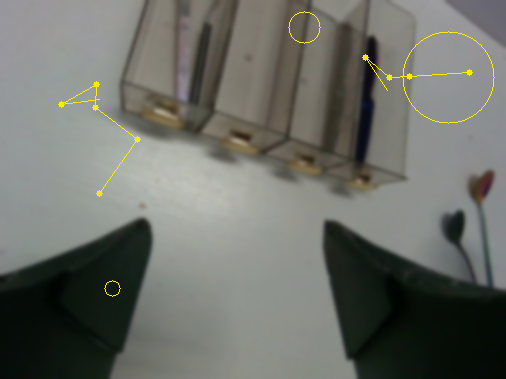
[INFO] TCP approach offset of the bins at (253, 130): 15.5 centimeters
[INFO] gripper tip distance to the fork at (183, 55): 24.9 centimeters
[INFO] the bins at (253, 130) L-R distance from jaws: right by 1.0 centimeters
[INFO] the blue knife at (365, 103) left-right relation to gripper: right
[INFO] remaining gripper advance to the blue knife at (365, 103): 28.7 centimeters
